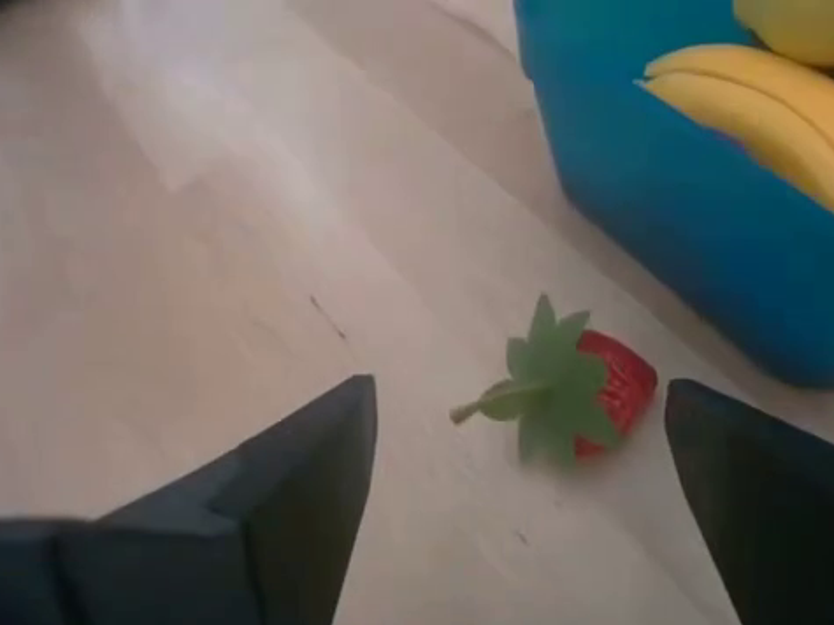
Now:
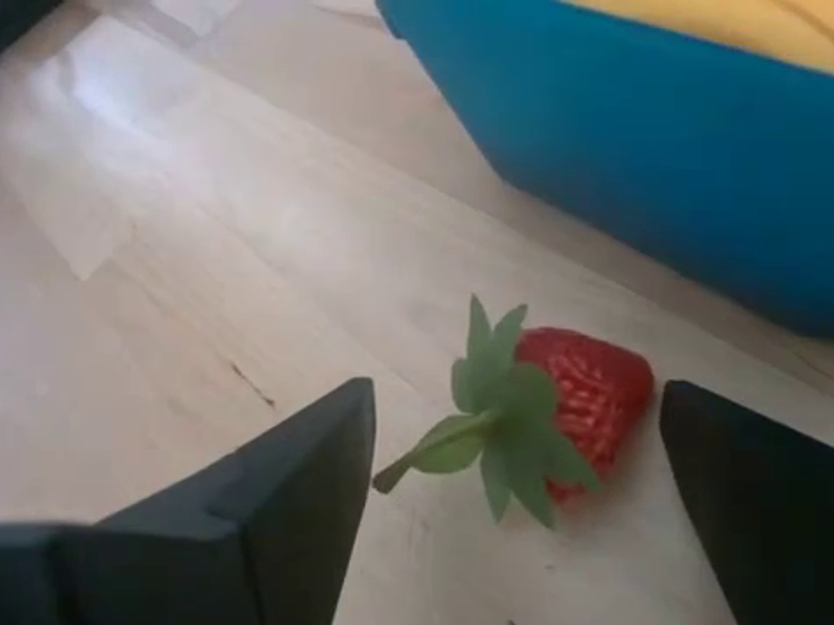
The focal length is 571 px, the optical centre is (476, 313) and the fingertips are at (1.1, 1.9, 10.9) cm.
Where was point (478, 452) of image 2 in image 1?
[522, 410]
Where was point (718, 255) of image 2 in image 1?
[727, 303]
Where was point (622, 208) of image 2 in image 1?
[665, 251]
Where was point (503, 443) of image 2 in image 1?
[544, 407]
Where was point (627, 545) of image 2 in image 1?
[622, 497]
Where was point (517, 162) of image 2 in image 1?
[587, 194]
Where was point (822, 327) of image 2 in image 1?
[789, 371]
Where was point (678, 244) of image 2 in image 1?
[698, 287]
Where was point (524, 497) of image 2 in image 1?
[551, 448]
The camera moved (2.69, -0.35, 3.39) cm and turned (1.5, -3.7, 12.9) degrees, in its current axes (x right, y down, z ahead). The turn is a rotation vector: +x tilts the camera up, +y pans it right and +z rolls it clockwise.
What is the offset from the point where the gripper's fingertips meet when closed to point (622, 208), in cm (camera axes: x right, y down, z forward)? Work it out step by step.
Same point in image 1: (665, 251)
Lens distortion: small
Corrected for the turn = (665, 251) rotated by (-1.5, 3.7, -12.9) degrees = (688, 219)
Shift in x = 688 - 622 = 66 px
Pixels from centre = 688 - 476 = 212 px
Depth = (focal length * move right - pixels from centre * move ahead) / shift = (571 * 2.69 - 212 * 3.39) / 66 = (1535.99 - 718.68) / 66 = 817.31 / 66 = 12.4 cm
Right of the camera = (x - centre x) * depth / focal length = (622 - 476) * 12.4 / 571 = 3.2 cm
Down from the camera = (y - centre y) * depth / focal length = (208 - 313) * 12.4 / 571 = -2.3 cm
Offset = (right, down, depth) - fingertips = (3.2, -2.3, 12.4) - (1.1, 1.9, 10.9) = (2.1, -4.2, 1.5) cm
Between the fingers? no
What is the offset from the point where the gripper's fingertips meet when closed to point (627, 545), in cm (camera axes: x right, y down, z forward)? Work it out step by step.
Same point in image 1: (622, 497)
Lens distortion: small
Corrected for the turn = (622, 497) rotated by (-1.5, 3.7, -12.9) degrees = (704, 475)
Shift in x = 704 - 627 = 77 px
Pixels from centre = 704 - 476 = 228 px
Depth = (focal length * move right - pixels from centre * move ahead) / shift = (571 * 2.69 - 228 * 3.39) / 77 = (1535.99 - 772.92) / 77 = 763.07 / 77 = 9.9 cm
Right of the camera = (x - centre x) * depth / focal length = (627 - 476) * 9.9 / 571 = 2.6 cm
Down from the camera = (y - centre y) * depth / focal length = (545 - 313) * 9.9 / 571 = 4.0 cm
Offset = (right, down, depth) - fingertips = (2.6, 4.0, 9.9) - (1.1, 1.9, 10.9) = (1.5, 2.1, -1.0) cm
Between the fingers? maybe
